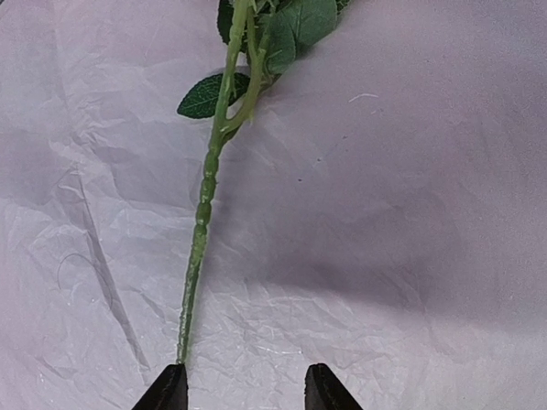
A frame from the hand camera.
Horizontally, the paper at (377, 251) is offset from the gripper to the right.
Pointing the TCP at the paper at (377, 251) means moving it in the image up.
To bring the fingertips to the stem at (220, 134), the gripper must move 1 cm to the left, 7 cm up and 5 cm forward.
